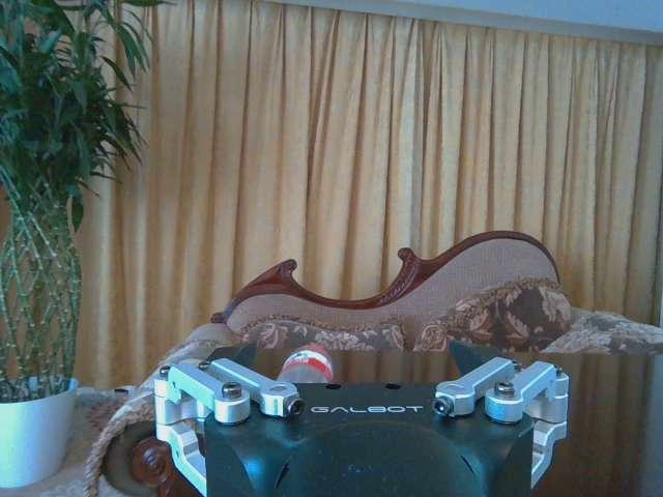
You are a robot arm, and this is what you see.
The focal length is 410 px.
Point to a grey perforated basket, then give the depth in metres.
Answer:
I'd need a view that shows the grey perforated basket, and this one doesn't.
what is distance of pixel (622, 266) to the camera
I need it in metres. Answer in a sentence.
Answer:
It's roughly 2.71 m from the lens.
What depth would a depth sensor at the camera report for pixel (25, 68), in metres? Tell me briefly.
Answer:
Approximately 1.48 m.
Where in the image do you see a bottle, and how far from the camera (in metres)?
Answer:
(306, 364), 0.48 m
